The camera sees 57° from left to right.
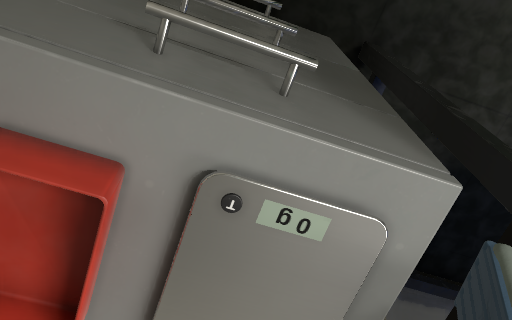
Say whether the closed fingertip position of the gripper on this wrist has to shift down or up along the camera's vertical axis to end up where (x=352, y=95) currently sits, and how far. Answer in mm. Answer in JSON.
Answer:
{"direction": "up", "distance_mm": 98}

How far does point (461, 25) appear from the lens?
1.065 metres

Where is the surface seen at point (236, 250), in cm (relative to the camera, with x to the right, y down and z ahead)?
(-1.7, 7.8, 41.2)

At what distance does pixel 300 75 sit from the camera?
583mm

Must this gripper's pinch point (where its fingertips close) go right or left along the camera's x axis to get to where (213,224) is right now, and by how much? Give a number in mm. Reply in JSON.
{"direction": "left", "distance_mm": 32}

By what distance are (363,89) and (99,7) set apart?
347 mm

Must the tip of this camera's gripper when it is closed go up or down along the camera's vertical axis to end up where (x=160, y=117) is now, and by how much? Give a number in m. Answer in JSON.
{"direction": "up", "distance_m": 0.053}

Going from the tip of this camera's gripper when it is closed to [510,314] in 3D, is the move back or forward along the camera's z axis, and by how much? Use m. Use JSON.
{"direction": "back", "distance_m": 0.025}

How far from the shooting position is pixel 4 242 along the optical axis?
1.375ft

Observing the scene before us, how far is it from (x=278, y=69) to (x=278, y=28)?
79 millimetres

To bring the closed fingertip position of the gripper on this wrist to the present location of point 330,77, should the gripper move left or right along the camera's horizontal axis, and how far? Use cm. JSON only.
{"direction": "right", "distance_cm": 10.3}

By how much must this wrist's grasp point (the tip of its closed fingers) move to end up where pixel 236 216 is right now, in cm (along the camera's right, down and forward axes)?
(-1.3, 2.8, 27.2)

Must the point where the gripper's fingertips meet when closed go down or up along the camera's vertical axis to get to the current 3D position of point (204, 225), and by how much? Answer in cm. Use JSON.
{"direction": "down", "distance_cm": 3.6}

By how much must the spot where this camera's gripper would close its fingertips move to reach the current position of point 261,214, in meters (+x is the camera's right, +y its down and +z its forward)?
(0.008, 0.026, 0.271)

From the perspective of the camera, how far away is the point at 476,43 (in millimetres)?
1083

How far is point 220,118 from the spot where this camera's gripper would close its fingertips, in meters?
0.260

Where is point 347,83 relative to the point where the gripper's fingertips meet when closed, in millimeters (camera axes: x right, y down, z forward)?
(127, -122, 516)

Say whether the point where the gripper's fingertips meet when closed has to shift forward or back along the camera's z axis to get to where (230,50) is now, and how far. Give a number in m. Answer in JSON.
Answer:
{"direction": "forward", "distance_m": 0.446}

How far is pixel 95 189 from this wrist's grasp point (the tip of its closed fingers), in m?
0.244
